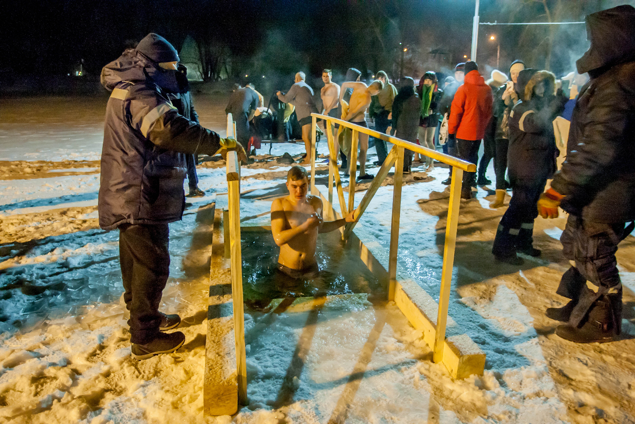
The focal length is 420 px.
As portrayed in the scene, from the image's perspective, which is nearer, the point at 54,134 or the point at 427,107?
the point at 427,107

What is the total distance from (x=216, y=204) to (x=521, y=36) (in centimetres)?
3470

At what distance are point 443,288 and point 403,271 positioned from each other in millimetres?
964

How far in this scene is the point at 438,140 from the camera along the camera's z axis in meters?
8.75

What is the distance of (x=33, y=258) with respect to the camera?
163 inches

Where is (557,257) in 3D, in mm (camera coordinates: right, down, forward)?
(2422, 461, 4227)

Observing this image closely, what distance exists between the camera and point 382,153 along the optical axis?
8328 mm

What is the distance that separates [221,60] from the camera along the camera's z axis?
52.0 metres

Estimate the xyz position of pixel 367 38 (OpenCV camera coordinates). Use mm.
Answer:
(4689, -16116, 38844)

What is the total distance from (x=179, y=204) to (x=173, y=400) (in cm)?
113

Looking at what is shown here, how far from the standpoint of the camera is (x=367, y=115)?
2028cm

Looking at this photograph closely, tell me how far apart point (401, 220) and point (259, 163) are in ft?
16.0

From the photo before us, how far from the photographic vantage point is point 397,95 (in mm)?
7762

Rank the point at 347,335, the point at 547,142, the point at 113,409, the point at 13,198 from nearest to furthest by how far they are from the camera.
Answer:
the point at 113,409 < the point at 347,335 < the point at 547,142 < the point at 13,198

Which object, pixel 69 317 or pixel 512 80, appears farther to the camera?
pixel 512 80

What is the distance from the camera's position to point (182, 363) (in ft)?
8.46

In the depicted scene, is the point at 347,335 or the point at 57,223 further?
the point at 57,223

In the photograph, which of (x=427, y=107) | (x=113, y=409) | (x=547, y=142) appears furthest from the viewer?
(x=427, y=107)

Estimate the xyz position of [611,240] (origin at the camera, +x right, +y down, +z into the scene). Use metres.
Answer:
(1.85, 0.18, 2.63)

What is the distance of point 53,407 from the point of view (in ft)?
7.21

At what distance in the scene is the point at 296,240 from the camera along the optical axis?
378cm

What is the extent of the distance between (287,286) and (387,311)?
112 centimetres

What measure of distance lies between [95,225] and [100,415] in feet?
11.7
